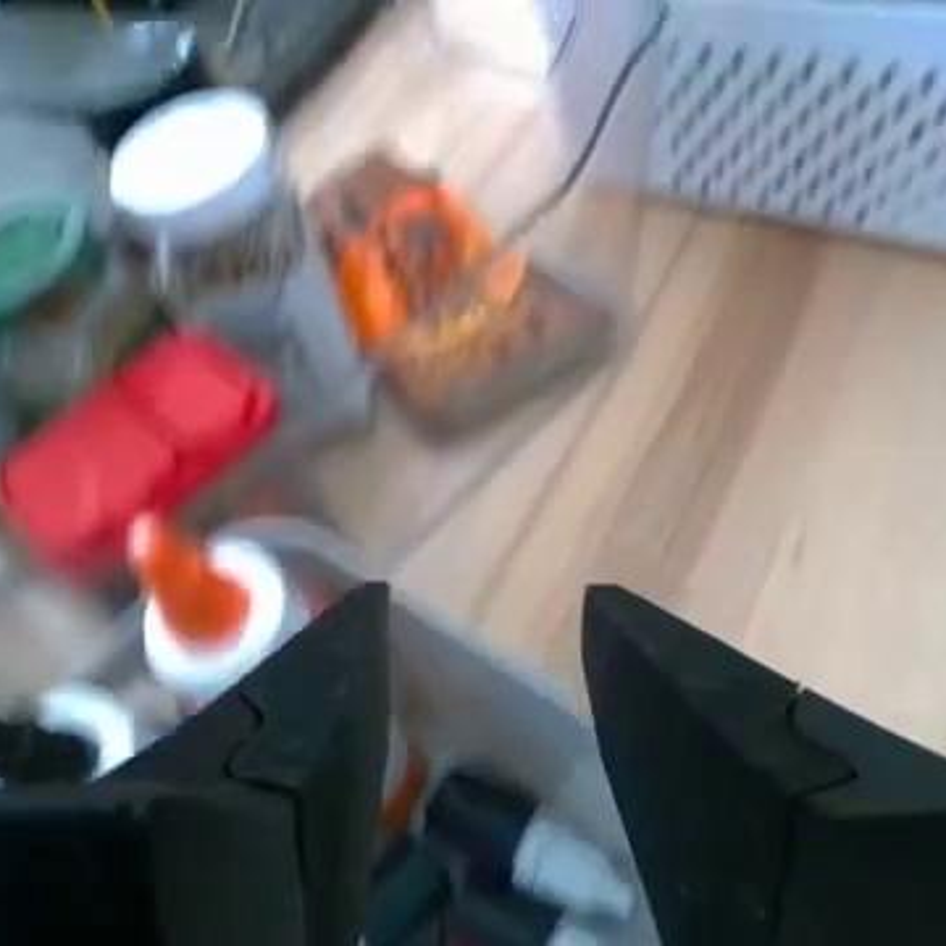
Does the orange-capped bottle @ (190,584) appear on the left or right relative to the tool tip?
Left, no doubt.
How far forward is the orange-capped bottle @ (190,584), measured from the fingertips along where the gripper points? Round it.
Estimated 3 cm.
